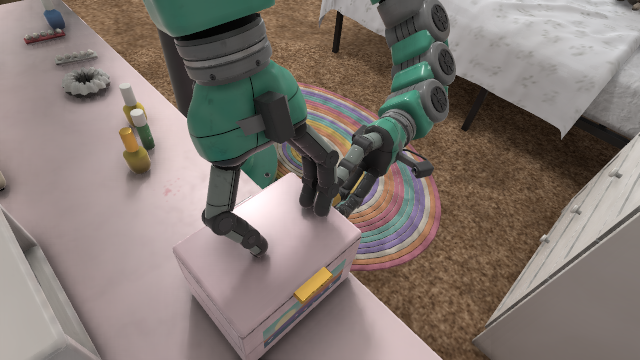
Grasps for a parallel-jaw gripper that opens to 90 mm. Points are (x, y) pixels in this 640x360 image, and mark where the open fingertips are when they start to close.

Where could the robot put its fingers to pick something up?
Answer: [[113, 152], [150, 144]]

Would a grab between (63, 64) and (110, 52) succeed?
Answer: No

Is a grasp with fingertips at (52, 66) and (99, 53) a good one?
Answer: Yes

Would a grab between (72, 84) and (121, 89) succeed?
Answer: No

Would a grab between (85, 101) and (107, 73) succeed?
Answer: Yes

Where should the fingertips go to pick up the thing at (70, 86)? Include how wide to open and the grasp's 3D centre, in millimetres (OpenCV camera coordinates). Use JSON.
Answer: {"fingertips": [[59, 93], [115, 79]], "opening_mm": 90, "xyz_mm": [-404, -164, 616]}

